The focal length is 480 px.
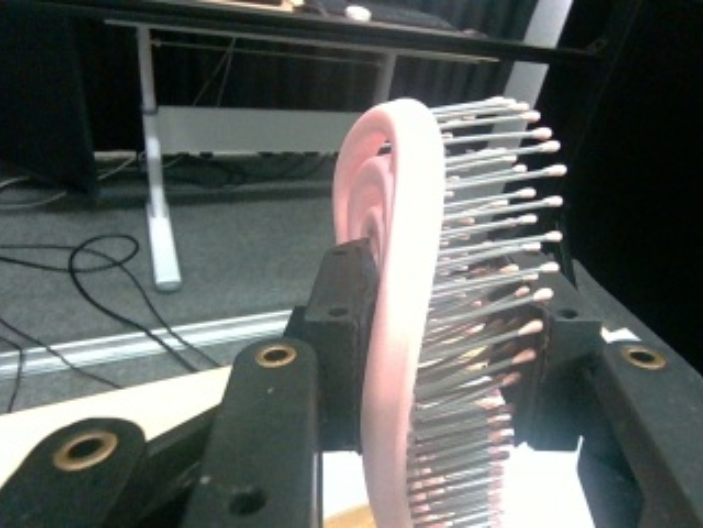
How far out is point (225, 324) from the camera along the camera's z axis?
1342mm

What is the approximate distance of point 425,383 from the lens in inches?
3.41

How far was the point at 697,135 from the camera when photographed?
41.90 inches

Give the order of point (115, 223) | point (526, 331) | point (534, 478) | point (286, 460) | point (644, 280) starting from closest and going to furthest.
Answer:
point (286, 460) → point (526, 331) → point (534, 478) → point (644, 280) → point (115, 223)

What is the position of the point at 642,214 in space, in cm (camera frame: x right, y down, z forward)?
(78.8, -13.4, 123.0)

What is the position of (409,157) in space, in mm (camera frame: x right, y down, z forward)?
(10, -18, 79)

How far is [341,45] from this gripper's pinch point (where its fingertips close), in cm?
99.2

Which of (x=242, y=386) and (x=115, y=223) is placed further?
(x=115, y=223)

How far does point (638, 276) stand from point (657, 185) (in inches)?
9.98

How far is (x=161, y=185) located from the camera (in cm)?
157.9

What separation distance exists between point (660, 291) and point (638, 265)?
92 mm

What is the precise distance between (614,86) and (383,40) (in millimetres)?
705

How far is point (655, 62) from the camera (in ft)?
3.701

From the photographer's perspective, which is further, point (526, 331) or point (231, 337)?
point (231, 337)

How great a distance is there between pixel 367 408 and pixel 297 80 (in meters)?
1.794

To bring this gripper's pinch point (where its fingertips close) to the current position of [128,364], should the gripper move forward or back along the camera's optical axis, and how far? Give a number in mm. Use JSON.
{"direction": "forward", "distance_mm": 1085}

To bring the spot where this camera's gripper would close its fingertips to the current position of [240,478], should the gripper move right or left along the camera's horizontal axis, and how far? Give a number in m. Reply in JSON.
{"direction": "left", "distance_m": 0.030}

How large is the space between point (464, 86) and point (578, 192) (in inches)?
37.77

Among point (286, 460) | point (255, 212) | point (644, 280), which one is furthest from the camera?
point (255, 212)

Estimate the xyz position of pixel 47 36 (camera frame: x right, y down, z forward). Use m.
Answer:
(-0.750, -0.563, 1.231)

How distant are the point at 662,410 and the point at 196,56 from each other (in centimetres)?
173.7

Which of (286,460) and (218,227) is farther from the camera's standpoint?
(218,227)

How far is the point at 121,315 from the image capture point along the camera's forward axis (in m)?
1.314

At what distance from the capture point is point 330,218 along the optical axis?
1849 mm

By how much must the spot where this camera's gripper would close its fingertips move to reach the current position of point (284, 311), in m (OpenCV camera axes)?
(-0.211, 0.130, 1.303)

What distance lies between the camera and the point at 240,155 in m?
2.140

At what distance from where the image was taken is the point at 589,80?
122.9cm
